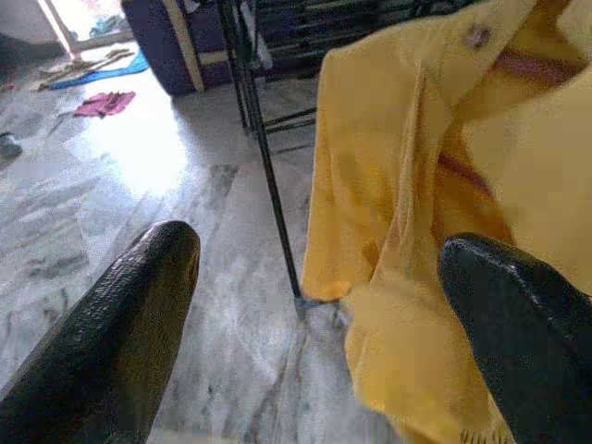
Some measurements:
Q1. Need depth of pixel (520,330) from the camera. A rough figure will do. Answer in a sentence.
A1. I'd say 7 cm.

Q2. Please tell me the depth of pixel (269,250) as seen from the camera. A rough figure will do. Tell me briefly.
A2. Roughly 103 cm.

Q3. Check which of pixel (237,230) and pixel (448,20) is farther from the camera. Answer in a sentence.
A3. Pixel (237,230) sits farther back.

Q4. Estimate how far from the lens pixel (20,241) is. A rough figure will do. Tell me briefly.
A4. 115 cm.

